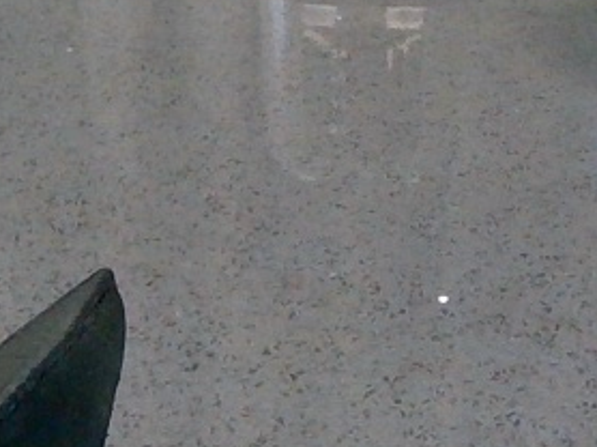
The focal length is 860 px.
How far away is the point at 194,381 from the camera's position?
287 mm

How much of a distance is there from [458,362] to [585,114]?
173 mm

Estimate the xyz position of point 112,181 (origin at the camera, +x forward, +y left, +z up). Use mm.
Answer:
(372, 78, 18)

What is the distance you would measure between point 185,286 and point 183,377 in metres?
0.04

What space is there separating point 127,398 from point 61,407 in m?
0.20

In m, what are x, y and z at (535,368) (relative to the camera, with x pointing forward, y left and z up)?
(0.283, -0.079, -0.048)

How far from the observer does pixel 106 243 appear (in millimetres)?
341

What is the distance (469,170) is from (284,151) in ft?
0.27

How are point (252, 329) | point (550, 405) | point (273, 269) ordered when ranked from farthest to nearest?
point (273, 269)
point (252, 329)
point (550, 405)

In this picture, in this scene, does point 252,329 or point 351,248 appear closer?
point 252,329

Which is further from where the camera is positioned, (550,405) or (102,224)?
(102,224)

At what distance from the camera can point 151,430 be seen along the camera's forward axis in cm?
27.2

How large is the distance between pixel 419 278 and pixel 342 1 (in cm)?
24.7

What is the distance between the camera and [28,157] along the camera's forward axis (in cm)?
38.9

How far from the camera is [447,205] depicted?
353mm

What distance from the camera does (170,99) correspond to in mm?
423

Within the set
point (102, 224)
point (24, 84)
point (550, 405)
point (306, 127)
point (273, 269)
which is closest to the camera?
point (550, 405)

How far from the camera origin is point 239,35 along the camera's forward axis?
0.48 m

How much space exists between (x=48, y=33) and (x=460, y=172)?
0.25m

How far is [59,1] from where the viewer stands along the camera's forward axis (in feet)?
1.69

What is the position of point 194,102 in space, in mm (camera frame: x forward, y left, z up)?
(423, 50, 60)

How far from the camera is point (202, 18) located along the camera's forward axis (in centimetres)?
49.5

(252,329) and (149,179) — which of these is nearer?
(252,329)
